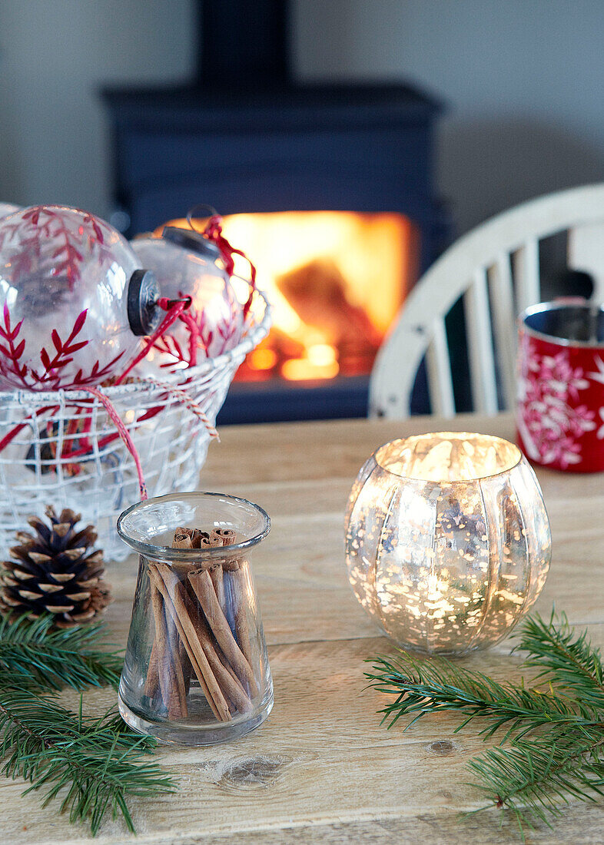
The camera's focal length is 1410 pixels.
From where the picture was taken, the bundle of cinnamon sticks at column 202, row 630 is about six hundred eighty-five millimetres away.
The christmas ornament at column 204, row 289 and the glass candle holder at column 195, row 619 are two hundred sixty-six millimetres apart.
The cinnamon stick at column 190, row 638 lies at a distance from the mercury glass votive at column 447, row 540 of about one hundred forty-five millimetres.
The segment joining point column 575, row 503 and the bundle of cinnamon sticks at column 202, row 630 has a length of three hundred seventy millimetres.
Looking at the cinnamon stick at column 190, row 638 and point column 297, row 658, the camera sits closer to the cinnamon stick at column 190, row 638.
